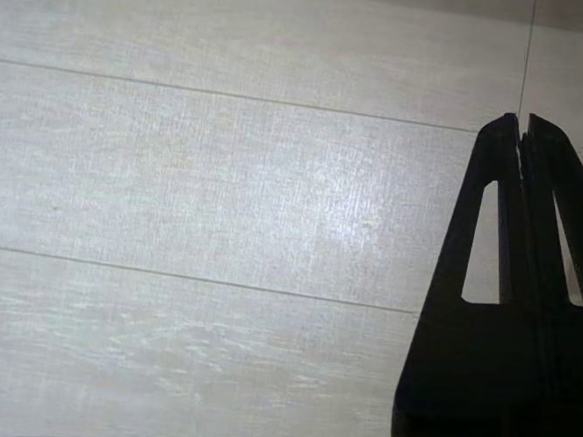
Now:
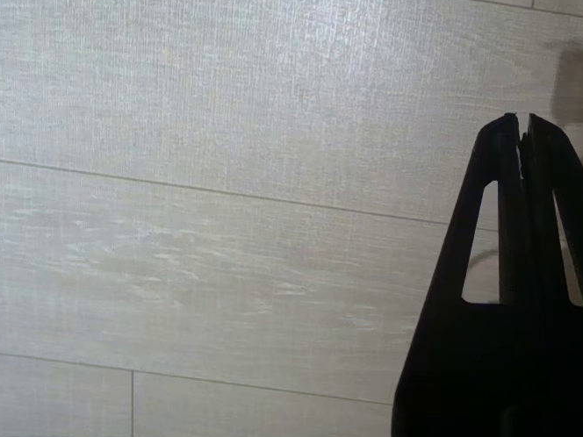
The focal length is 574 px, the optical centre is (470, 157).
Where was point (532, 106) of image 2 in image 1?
hidden
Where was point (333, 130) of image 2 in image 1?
[354, 233]
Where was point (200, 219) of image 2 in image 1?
[232, 313]
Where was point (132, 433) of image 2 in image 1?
out of view
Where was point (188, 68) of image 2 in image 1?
[242, 182]
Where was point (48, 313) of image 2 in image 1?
[76, 407]
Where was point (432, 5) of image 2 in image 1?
[438, 135]
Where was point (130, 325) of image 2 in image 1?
[150, 419]
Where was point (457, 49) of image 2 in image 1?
[457, 168]
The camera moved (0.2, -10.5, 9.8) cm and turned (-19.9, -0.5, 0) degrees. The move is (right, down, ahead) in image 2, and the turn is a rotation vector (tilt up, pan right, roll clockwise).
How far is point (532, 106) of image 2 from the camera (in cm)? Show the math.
Match in image 1: hidden, so can't triangulate
Depth ≈ 48.9 cm
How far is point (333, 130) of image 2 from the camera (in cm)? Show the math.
Match in image 1: (354, 233)
Lens distortion: small
With the camera's turn undone = (354, 233) rotated by (19.9, 0.5, 0) degrees = (358, 31)
Parallax in y = 31 - 130 = -99 px
Pixels from centre = 31 - 157 = -126 px
Depth = (focal length · move down - pixels from centre · move ahead) / parallax = (574 · (-10.5) - (-126) · 9.8) / (-99) = (-6027 - (-1234.8)) / (-99) = -4792.2 / (-99) = 48.4 cm
